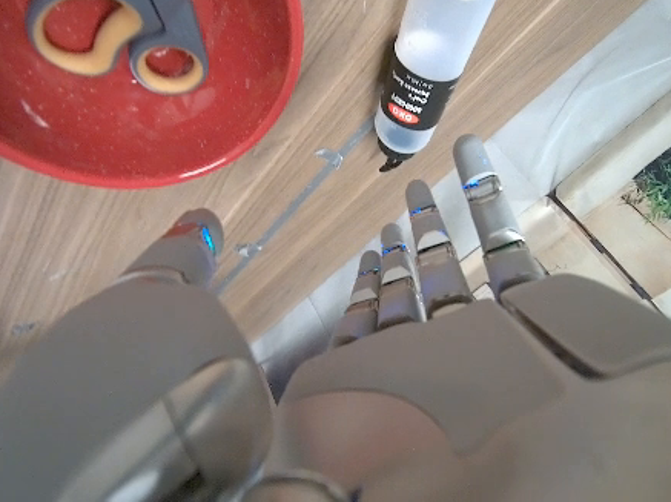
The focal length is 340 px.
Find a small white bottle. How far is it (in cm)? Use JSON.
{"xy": [427, 49], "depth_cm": 25.5}
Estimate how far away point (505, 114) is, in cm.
52.1
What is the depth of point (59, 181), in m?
0.246
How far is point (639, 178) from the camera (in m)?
0.453
